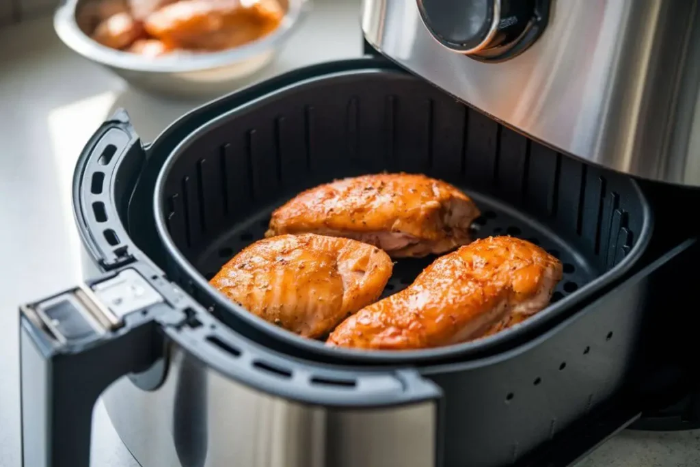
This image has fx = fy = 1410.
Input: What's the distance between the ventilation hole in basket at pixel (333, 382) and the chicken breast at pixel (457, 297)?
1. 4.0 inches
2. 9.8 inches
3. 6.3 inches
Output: 3. 6.3 inches
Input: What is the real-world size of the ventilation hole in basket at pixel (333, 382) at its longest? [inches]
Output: 0.8 inches
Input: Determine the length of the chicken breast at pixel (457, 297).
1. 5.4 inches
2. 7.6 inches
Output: 1. 5.4 inches
